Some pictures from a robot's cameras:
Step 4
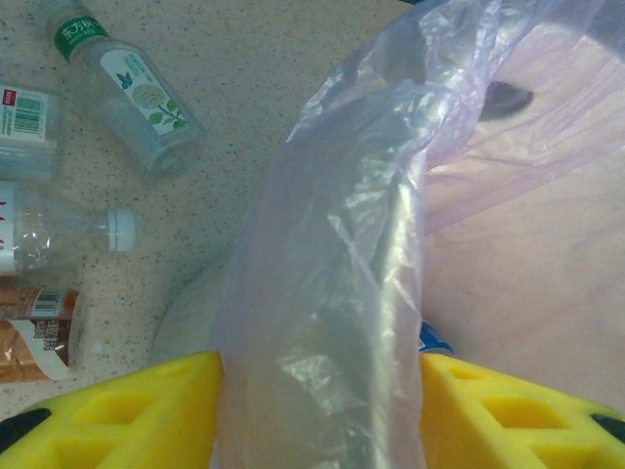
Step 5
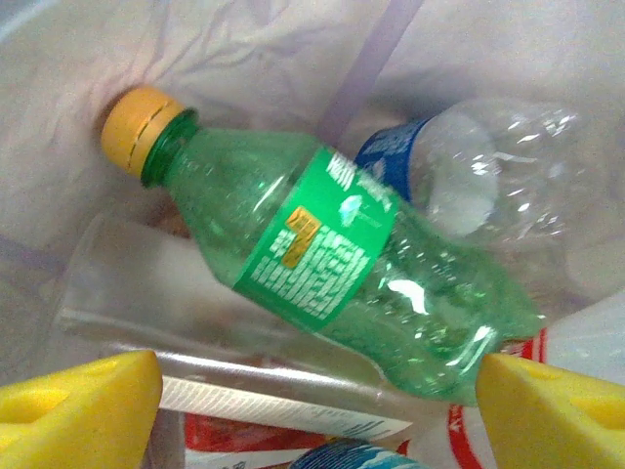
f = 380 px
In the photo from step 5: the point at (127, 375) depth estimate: 7.9 cm
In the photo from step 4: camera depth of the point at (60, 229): 25.2 cm
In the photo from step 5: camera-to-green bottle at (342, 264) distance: 11.1 cm
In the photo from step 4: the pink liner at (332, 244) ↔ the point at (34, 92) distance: 28.0 cm
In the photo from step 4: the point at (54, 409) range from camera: 6.4 cm
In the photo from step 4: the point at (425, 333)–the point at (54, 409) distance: 28.3 cm
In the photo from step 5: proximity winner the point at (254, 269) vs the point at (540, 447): the point at (540, 447)
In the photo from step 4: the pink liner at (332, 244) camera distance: 6.8 cm
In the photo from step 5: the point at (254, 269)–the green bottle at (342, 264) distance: 2.6 cm
